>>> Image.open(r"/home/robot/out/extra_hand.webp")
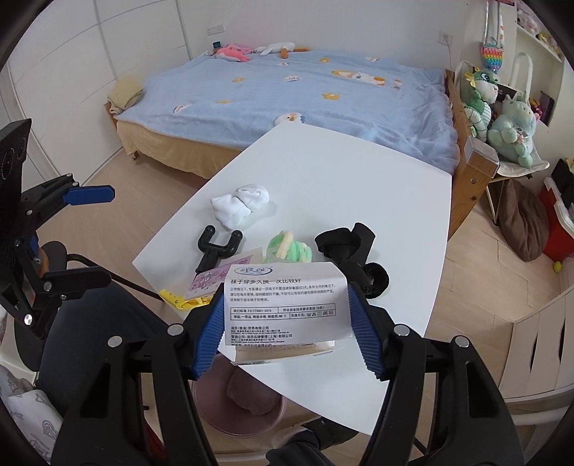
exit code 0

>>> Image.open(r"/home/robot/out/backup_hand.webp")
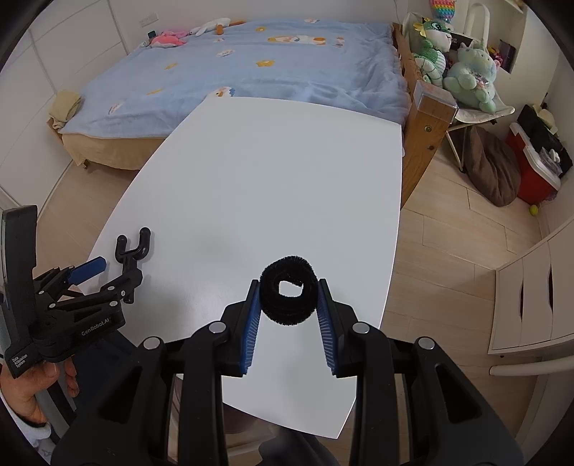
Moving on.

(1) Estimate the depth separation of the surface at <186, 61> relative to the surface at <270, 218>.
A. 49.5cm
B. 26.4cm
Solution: A
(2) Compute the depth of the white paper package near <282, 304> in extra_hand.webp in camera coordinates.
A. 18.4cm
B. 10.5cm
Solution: B
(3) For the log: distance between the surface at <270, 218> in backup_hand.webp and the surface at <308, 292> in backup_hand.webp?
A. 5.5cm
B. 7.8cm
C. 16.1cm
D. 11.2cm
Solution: D
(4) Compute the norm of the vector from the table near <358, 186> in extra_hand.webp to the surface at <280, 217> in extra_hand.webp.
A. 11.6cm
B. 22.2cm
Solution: A
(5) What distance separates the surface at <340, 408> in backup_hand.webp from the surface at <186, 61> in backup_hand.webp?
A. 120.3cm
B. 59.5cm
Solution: A
